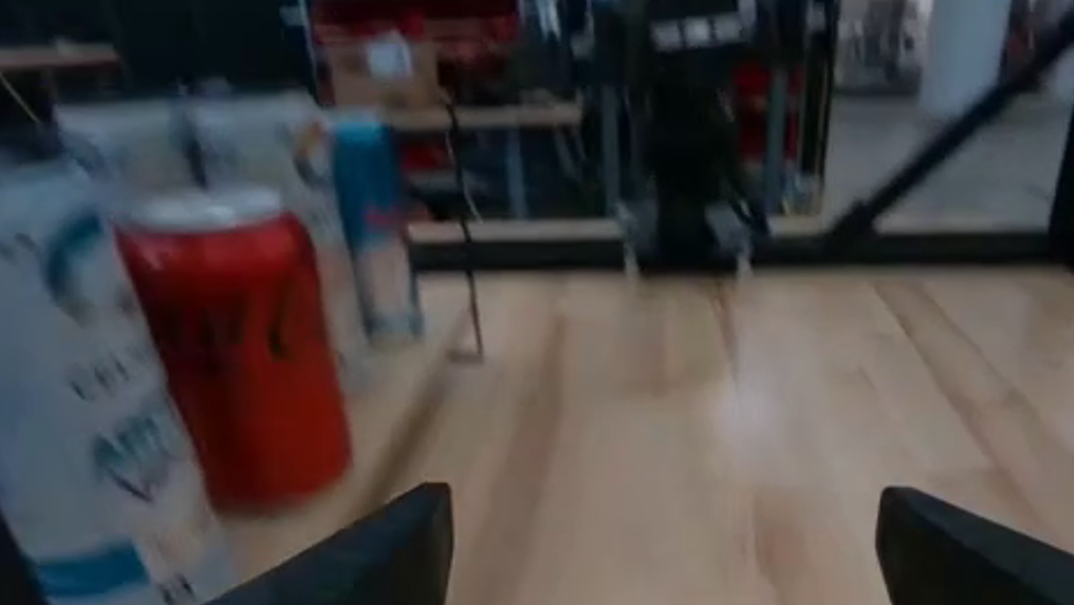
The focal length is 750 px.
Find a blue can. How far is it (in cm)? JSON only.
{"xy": [368, 174], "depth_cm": 42.6}
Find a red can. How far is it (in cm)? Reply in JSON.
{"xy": [213, 243], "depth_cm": 26.0}
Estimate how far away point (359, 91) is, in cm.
273.6
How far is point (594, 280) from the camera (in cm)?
70.9
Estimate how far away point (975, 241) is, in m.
0.73
